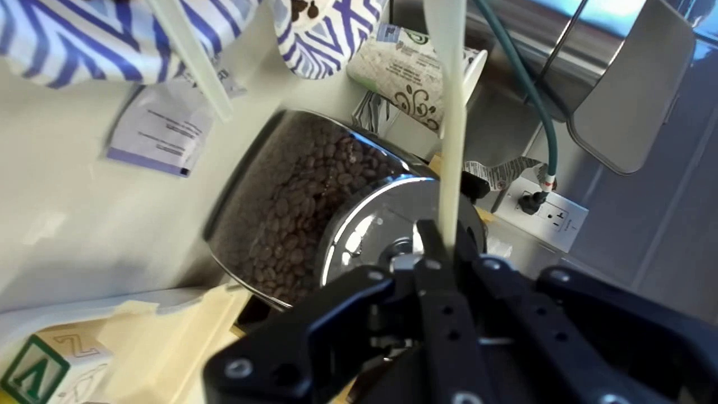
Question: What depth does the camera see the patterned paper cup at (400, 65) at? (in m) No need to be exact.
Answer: 0.37

